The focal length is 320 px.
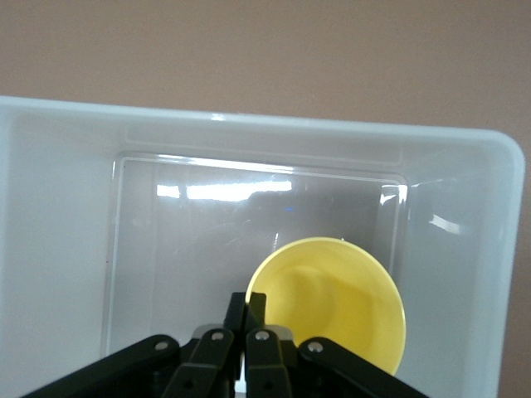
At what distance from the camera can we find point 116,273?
0.252 metres

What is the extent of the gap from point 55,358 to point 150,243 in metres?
0.096

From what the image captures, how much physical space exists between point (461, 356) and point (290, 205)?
0.448 ft

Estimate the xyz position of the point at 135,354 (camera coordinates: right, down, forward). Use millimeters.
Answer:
(-43, 50, 105)

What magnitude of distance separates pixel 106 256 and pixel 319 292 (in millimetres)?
166

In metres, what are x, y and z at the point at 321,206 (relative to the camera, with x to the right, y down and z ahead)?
(0.039, 0.003, 0.237)

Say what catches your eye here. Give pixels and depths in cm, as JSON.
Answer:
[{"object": "cup", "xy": [336, 300], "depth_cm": 21.5}]

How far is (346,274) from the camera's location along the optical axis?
0.197 m

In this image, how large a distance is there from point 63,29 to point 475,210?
0.315 m

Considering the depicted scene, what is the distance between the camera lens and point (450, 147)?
145 mm

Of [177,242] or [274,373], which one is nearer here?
[274,373]

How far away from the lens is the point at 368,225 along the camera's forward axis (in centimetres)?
23.5

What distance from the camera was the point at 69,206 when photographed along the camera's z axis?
0.209 metres

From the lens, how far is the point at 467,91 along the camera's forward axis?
0.748ft

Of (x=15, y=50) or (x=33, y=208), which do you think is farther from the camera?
(x=15, y=50)

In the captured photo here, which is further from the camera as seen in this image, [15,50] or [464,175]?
[15,50]

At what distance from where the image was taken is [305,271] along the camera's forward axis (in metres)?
0.224

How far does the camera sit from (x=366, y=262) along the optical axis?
0.553ft
